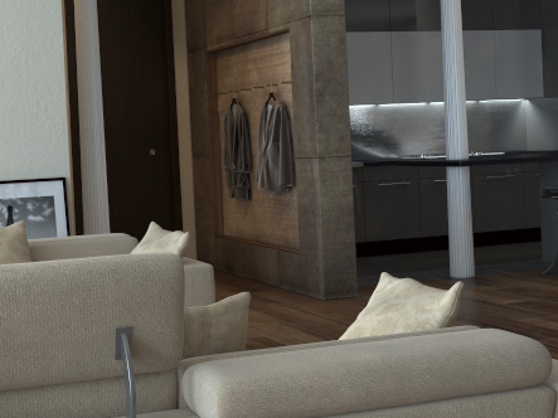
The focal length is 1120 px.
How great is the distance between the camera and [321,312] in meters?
7.49

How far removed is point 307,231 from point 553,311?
1.91 meters

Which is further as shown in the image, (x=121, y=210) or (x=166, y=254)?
(x=121, y=210)

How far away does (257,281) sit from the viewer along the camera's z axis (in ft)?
30.5

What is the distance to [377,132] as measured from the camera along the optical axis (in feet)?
37.9

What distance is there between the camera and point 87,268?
2322 mm

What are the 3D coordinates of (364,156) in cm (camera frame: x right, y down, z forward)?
(88, -54, 1151)

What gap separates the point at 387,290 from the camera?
3353mm

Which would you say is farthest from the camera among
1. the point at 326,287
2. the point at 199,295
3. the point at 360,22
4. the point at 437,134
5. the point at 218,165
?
the point at 437,134

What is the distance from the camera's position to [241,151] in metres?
9.55

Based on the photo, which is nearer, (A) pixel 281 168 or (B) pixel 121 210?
(A) pixel 281 168

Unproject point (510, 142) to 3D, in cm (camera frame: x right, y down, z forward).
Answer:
(250, -72, 1216)

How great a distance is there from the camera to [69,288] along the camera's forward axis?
90.5 inches

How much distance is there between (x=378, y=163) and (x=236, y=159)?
5.60ft

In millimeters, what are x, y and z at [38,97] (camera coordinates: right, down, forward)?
(-1568, -726, 7202)

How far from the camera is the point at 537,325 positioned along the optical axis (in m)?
6.69

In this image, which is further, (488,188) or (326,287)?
(488,188)

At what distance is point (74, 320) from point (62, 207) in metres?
5.03

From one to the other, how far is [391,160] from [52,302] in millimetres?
8663

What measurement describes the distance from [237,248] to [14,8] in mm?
3306

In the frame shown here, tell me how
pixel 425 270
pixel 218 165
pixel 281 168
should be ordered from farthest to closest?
pixel 218 165, pixel 425 270, pixel 281 168

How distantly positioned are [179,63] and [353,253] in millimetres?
3361

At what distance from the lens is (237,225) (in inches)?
391
